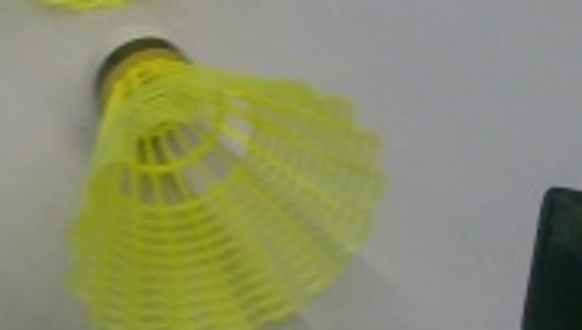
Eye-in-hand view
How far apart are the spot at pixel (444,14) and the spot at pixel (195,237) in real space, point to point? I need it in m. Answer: 0.149 meters
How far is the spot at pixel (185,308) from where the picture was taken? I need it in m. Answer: 0.157 meters
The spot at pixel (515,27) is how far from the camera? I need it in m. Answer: 0.282 meters
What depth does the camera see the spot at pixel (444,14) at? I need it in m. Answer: 0.272 meters
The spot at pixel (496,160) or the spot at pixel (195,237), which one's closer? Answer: the spot at pixel (195,237)
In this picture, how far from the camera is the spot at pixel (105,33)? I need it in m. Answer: 0.208 meters
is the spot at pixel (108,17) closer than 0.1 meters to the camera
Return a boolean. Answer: false
